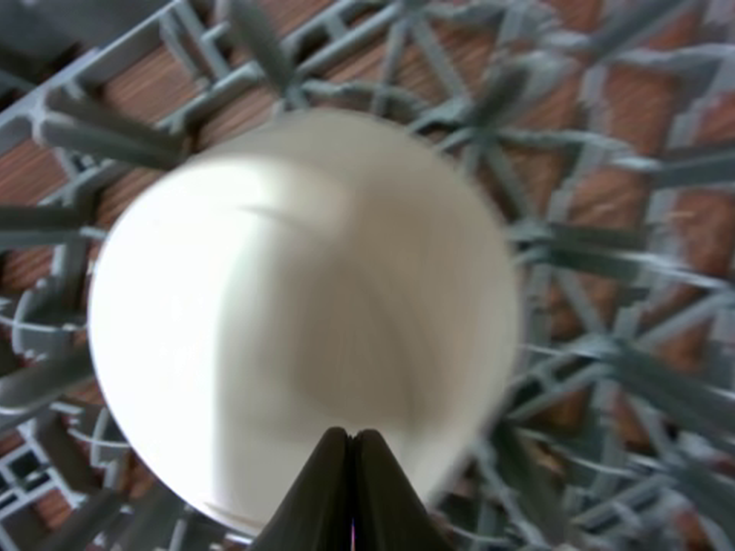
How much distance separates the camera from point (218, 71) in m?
0.19

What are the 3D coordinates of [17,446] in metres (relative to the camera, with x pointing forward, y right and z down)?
(0.209, -0.152, 0.074)

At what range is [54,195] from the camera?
0.19m

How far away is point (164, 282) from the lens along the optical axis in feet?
0.36

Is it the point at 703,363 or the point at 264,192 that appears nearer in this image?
the point at 264,192

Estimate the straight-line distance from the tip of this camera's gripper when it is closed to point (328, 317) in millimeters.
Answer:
27

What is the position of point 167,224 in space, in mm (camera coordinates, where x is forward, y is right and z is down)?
(109, -45, -11)

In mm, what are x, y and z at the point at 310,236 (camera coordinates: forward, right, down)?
(102, -12, -8)

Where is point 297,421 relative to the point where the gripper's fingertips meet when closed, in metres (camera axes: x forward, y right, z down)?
(0.011, -0.011, -0.003)

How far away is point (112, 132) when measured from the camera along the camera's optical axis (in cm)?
13.4

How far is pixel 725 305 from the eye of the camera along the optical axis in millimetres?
192

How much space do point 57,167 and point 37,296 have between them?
60mm

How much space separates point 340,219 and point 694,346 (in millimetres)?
177

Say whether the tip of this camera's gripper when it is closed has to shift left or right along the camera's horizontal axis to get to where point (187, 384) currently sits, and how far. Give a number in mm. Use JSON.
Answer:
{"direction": "left", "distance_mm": 37}

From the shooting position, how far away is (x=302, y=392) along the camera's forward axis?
0.10m

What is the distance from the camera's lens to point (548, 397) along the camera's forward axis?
19.6 centimetres

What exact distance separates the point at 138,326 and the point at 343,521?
0.223ft

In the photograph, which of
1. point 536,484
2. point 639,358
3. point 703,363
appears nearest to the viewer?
point 536,484

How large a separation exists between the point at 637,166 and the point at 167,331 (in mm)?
173

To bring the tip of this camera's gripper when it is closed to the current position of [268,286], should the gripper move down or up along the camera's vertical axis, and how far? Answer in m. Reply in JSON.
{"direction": "up", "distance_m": 0.032}

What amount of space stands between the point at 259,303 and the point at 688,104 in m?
0.17

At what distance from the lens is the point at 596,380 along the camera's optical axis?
0.650 feet

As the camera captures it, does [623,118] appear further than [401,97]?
Yes

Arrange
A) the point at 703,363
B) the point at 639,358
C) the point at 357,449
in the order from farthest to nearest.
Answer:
the point at 703,363 → the point at 639,358 → the point at 357,449

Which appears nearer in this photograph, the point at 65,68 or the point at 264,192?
the point at 264,192

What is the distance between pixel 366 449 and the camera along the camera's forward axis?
8.2cm

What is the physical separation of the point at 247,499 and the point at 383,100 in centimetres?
13.8
